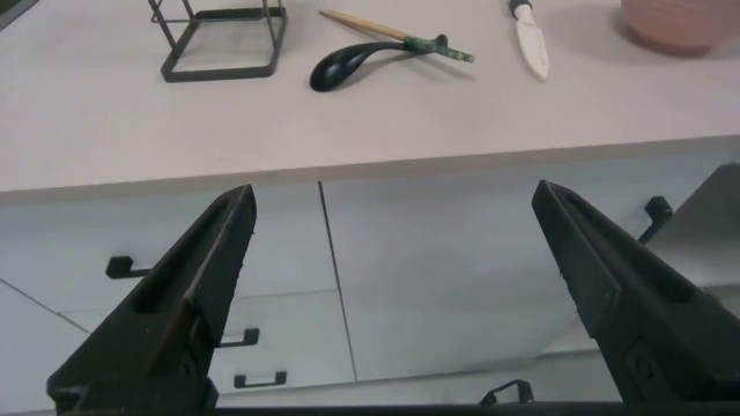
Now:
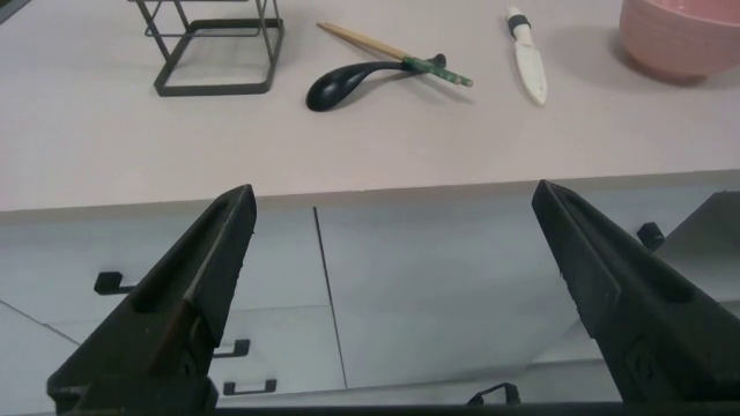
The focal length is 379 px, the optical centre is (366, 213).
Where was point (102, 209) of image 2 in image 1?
[112, 187]
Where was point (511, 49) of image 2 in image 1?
[513, 28]
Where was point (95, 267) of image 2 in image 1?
[106, 251]
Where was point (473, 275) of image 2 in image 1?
[480, 256]
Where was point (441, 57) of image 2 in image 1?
[442, 37]
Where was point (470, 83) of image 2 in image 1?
[471, 59]
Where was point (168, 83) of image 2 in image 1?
[174, 69]
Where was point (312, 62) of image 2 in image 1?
[315, 47]
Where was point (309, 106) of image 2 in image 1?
[312, 87]
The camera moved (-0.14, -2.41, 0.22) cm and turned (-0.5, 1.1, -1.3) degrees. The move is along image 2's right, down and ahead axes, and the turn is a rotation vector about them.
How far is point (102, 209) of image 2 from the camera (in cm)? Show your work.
Same point in image 1: (112, 187)
Lens distortion: small
With the camera's turn undone = (112, 187) rotated by (0.5, -1.1, 1.3) degrees = (102, 177)
Disparity in y = 177 - 209 = -32 px
Pixels from centre = 177 - 213 = -36 px
Depth = (focal length * move down - pixels from centre * move ahead) / disparity = (379 * (-2.41) - (-36) * 0.22) / (-32) = (-913.39 - (-7.92)) / (-32) = -905.47 / (-32) = 28.3 cm
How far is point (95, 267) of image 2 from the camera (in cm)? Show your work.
Same point in image 1: (106, 251)
Lens distortion: small
With the camera's turn undone = (106, 251) rotated by (0.5, -1.1, 1.3) degrees = (95, 242)
Disparity in y = 242 - 267 = -25 px
Pixels from centre = 242 - 213 = 29 px
Depth = (focal length * move down - pixels from centre * move ahead) / disparity = (379 * (-2.41) - 29 * 0.22) / (-25) = (-913.39 - 6.38) / (-25) = -919.77 / (-25) = 36.8 cm
